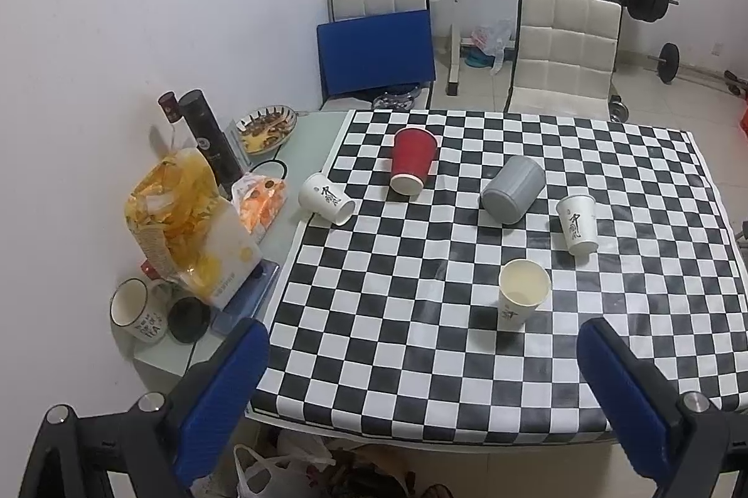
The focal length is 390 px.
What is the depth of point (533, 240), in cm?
65.6
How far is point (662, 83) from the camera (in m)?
2.252
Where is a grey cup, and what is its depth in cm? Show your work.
Position in the image: (513, 187)
Edges: (491, 216), (537, 162)
Apparent span = sqrt((537 - 491)**2 + (216 - 162)**2) = 71 px
Real span ~ 12.6 cm
Depth = focal length * real span / apparent span = 390 * 12.6 / 71 = 69.2 cm
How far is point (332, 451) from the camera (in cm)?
92.4
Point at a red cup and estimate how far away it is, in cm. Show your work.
Position in the image: (411, 160)
Edges: (399, 193), (420, 128)
Apparent span = sqrt((420 - 399)**2 + (193 - 128)**2) = 68 px
Real span ~ 13.1 cm
Depth = focal length * real span / apparent span = 390 * 13.1 / 68 = 75.1 cm
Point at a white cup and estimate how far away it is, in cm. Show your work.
Position in the image: (326, 198)
Edges: (303, 184), (350, 216)
Apparent span = sqrt((350 - 303)**2 + (216 - 184)**2) = 57 px
Real span ~ 10.6 cm
Depth = focal length * real span / apparent span = 390 * 10.6 / 57 = 72.5 cm
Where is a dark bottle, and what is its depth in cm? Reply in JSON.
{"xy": [208, 143], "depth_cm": 63.8}
